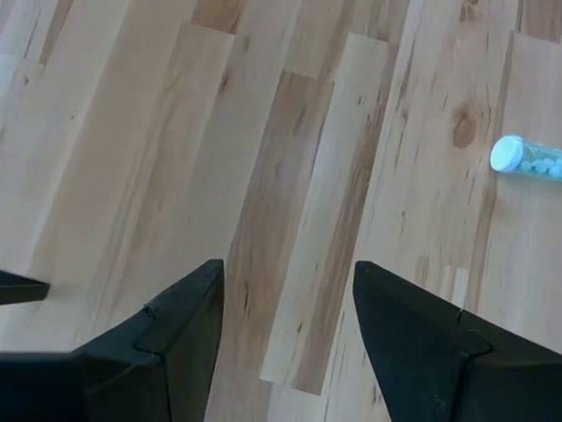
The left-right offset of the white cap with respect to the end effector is 17 cm to the right.
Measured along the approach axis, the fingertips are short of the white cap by 18 cm.
